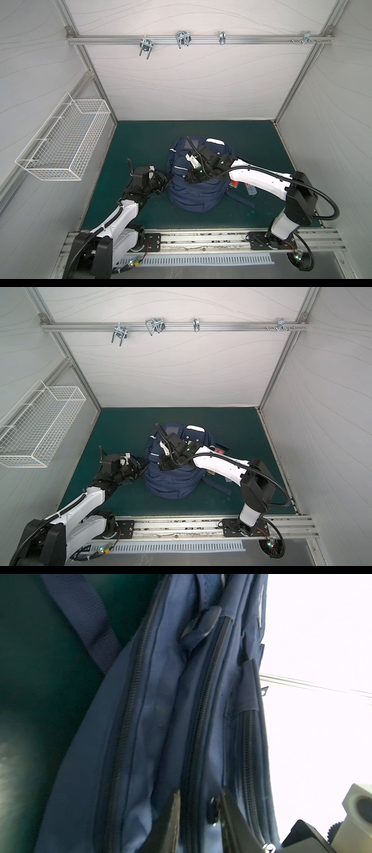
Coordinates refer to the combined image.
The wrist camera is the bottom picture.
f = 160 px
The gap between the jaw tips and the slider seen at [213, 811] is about 1.0 cm.
